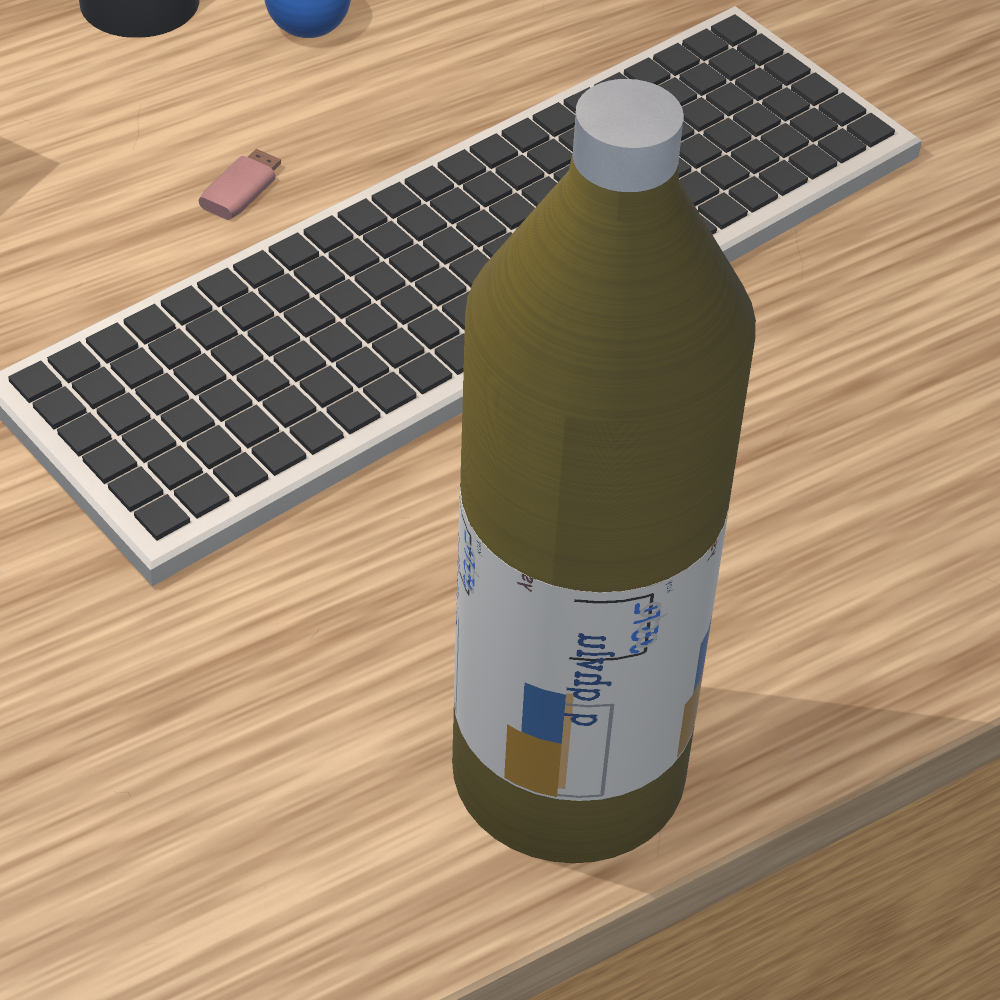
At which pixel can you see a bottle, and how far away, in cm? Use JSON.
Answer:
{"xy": [594, 491], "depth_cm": 71.1}

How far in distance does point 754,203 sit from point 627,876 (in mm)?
357

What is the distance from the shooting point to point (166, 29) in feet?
3.86

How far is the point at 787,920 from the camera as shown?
5.817ft

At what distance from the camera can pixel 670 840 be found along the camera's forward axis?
87.0 cm

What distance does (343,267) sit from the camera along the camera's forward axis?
1.04 m

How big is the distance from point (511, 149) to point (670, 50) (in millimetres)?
109

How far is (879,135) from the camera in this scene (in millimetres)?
1115

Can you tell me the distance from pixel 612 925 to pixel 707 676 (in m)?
0.12

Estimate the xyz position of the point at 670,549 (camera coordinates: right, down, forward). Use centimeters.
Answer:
(5.3, 1.5, 74.0)

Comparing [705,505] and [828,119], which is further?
[828,119]

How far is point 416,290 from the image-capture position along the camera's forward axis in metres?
1.04

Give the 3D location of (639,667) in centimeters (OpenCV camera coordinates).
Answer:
(4.6, 5.5, 78.0)

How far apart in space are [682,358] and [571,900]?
0.817 ft

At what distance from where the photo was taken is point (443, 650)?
0.93 m

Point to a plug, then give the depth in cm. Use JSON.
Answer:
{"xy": [239, 184], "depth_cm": 109.1}

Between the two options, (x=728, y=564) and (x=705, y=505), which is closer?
(x=705, y=505)

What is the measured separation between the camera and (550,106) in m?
1.12

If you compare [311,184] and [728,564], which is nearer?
[728,564]
